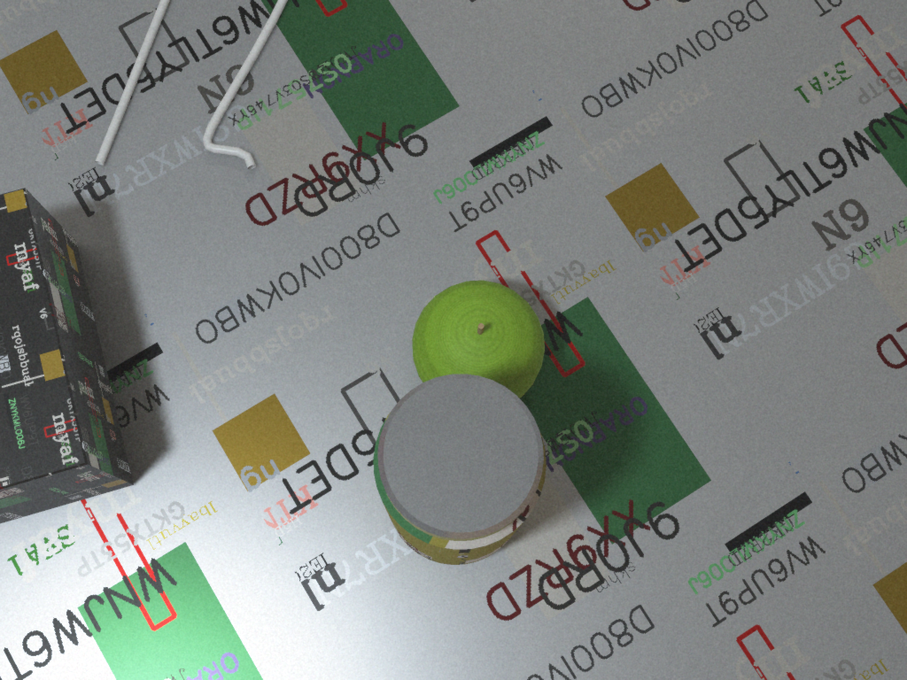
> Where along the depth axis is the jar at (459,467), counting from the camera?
approx. 40.7 centimeters
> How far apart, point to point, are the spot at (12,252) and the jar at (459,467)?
approx. 21.9 centimeters
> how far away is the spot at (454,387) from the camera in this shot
approx. 41.3 centimeters
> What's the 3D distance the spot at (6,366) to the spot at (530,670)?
approx. 26.0 centimeters
